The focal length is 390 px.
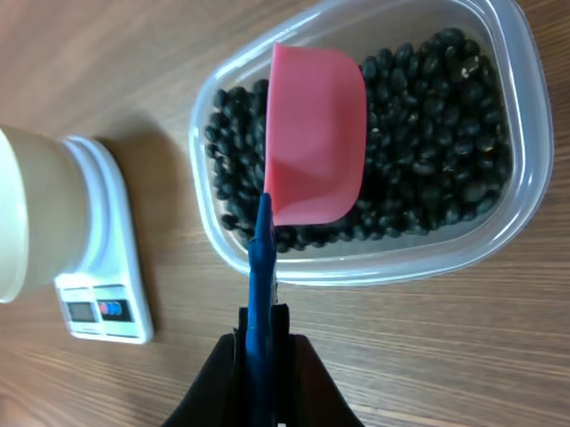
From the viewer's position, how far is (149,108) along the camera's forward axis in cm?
35.2

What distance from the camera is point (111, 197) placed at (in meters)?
0.359

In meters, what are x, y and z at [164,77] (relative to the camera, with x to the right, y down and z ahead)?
(-0.107, -0.121, 0.336)

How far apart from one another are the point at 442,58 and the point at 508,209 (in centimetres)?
8.0

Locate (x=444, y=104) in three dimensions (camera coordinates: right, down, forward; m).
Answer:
(0.073, -0.050, 0.180)

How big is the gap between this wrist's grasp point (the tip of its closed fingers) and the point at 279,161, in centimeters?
6.6

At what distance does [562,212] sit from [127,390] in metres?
0.431

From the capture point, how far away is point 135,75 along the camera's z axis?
359 mm

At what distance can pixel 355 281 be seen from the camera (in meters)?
0.173

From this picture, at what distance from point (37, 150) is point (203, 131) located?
0.640 ft

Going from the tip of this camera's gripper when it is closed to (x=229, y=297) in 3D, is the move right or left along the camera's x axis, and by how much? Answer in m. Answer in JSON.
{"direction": "left", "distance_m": 0.041}

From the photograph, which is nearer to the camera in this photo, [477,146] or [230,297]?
[477,146]

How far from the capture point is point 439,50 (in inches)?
6.87

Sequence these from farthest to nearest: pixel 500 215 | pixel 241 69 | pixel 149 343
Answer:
pixel 149 343
pixel 241 69
pixel 500 215

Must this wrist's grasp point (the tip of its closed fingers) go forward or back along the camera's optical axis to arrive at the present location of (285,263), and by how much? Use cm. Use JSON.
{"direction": "forward", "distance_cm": 9.8}

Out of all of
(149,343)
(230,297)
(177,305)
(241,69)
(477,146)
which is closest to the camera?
(477,146)

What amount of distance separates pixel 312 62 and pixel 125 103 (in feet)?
0.966

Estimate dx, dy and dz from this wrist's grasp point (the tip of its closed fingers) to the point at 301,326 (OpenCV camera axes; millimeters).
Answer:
(16, 46, 180)

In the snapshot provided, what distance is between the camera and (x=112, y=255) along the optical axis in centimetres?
36.6

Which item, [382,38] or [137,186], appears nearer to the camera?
[382,38]

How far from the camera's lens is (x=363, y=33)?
0.174 metres

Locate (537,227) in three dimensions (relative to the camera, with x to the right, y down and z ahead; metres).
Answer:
(0.121, 0.007, 0.189)

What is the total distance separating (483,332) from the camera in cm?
20.7

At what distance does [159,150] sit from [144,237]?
9.0cm

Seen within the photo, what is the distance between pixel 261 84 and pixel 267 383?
5.90 inches

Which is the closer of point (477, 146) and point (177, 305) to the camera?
point (477, 146)

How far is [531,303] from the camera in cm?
19.4
